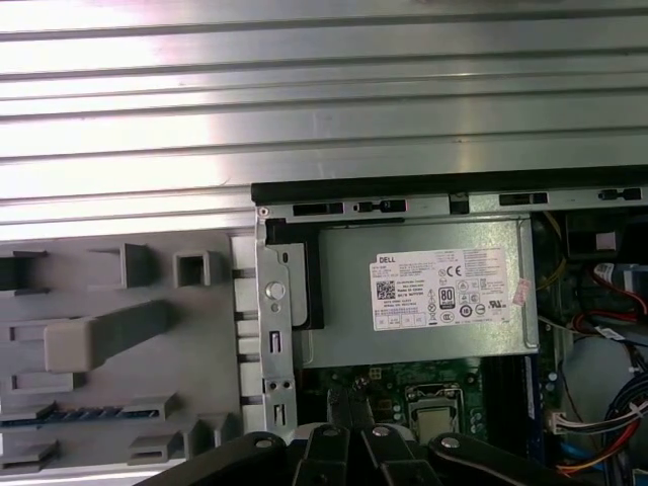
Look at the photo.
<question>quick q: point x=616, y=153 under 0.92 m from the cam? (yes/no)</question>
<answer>yes</answer>
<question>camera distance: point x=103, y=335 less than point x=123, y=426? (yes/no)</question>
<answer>yes</answer>
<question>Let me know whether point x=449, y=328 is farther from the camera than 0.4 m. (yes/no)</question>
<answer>no</answer>
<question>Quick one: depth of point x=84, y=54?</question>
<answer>0.382 m</answer>
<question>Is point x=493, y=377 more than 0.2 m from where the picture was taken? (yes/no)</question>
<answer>yes</answer>
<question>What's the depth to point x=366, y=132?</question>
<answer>0.385 m</answer>
